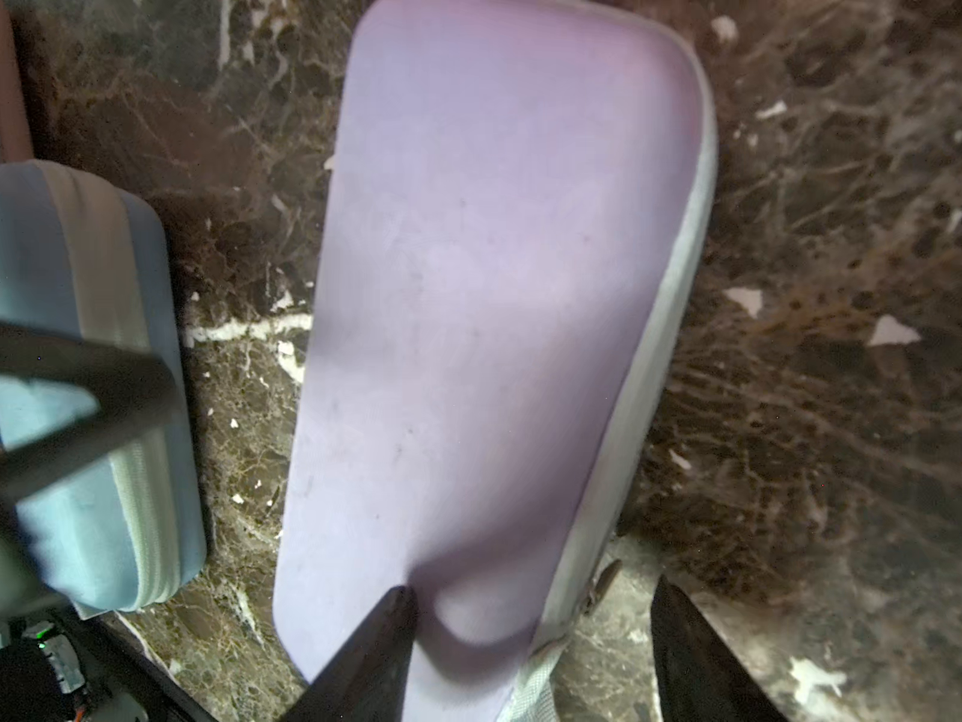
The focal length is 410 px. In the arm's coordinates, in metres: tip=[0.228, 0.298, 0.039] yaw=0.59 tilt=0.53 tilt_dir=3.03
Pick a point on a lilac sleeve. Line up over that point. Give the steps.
Lilac sleeve: at (491, 299)
Spot straight below the gripper: (533, 602)
Gap right in the picture ≈ -0.007 m
Gap up in the picture ≈ 0.066 m
Picture right, in the arm's axes = (cos(yaw), sin(yaw)) = (cos(0.59), sin(0.59)) = (0.831, 0.556)
Picture up, in the arm's axes = (-sin(yaw), cos(yaw)) = (-0.556, 0.831)
Move = gap right × picture right + gap up × picture up = -0.007 × (0.831, 0.556) + 0.066 × (-0.556, 0.831) = (-0.043, 0.051) m
Goal = tip + move = (0.228, 0.298) + (-0.043, 0.051) = (0.185, 0.349) m
Length of the move = √((-0.043)² + 0.051²) = 0.067 m
Lined up already (within 0.02 m)? 0.067 ≥ 0.02, so no
